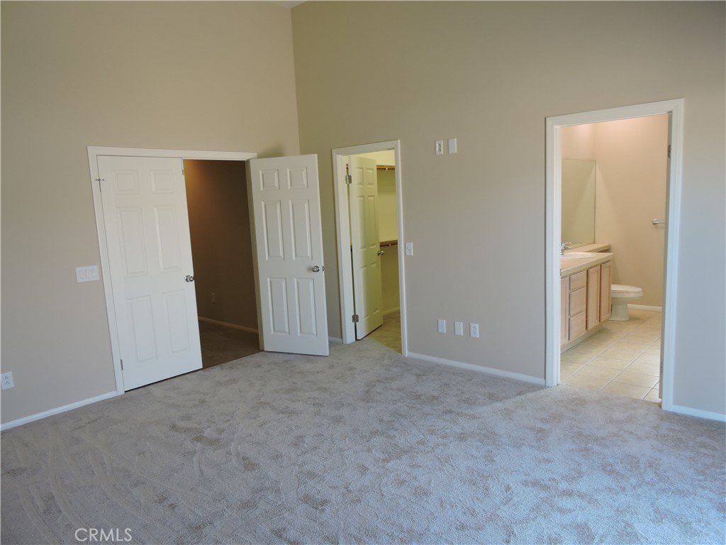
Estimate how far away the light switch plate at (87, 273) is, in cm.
412.3
